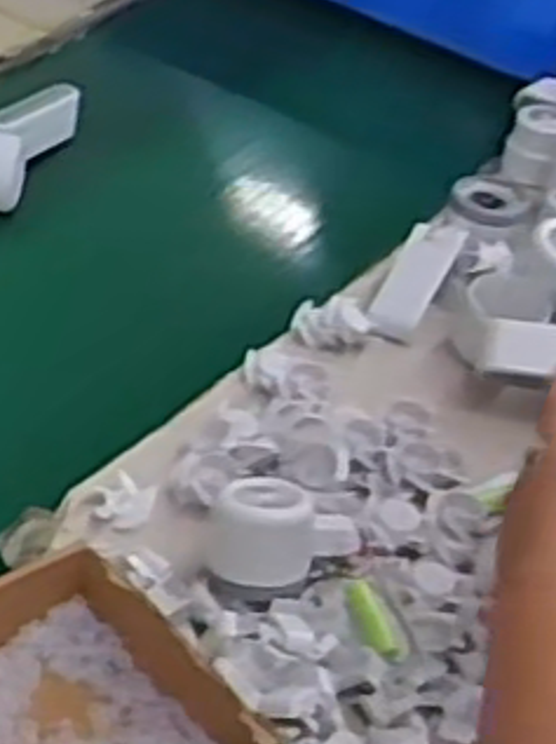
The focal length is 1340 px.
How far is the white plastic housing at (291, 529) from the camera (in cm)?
77.3
